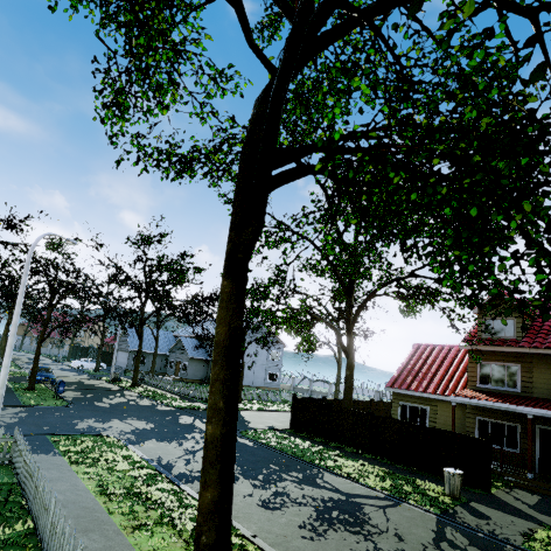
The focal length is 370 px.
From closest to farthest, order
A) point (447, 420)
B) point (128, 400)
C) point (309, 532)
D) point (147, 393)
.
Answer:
point (309, 532)
point (447, 420)
point (128, 400)
point (147, 393)

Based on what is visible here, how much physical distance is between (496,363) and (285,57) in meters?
20.4

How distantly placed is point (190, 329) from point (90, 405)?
3408cm

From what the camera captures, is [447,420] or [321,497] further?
[447,420]

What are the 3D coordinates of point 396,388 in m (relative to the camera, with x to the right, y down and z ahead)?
(7.90, 7.61, 25.29)

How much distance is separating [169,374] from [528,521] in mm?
44817

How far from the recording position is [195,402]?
1218 inches

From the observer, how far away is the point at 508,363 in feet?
67.6

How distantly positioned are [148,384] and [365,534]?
33931 millimetres

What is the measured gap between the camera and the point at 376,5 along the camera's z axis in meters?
11.0

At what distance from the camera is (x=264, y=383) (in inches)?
1998

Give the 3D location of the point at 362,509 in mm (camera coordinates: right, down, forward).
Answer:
(2746, 7571, 11846)

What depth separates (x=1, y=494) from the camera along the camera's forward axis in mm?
8581

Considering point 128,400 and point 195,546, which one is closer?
point 195,546

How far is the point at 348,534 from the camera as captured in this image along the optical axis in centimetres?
986

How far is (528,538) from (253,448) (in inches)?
420

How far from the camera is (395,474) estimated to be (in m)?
16.2

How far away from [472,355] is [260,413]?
16419 millimetres

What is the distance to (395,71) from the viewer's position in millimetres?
11406

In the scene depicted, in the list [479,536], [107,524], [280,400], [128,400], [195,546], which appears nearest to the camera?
[195,546]

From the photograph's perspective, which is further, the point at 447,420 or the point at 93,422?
the point at 447,420

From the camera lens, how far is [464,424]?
72.7 feet

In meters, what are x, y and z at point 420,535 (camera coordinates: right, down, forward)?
(4.07, 7.41, 10.56)
